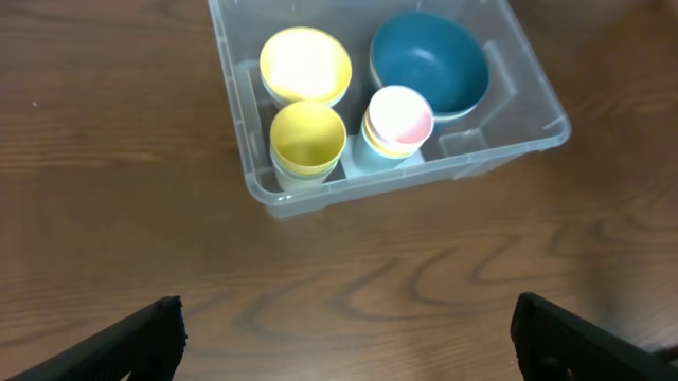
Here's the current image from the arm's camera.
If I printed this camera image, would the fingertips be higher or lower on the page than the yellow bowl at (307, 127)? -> Lower.
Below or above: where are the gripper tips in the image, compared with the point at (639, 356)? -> Above.
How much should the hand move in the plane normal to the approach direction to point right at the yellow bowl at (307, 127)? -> Left by 3.6cm; down by 2.7cm.
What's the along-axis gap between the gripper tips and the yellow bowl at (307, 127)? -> ~28.5cm.
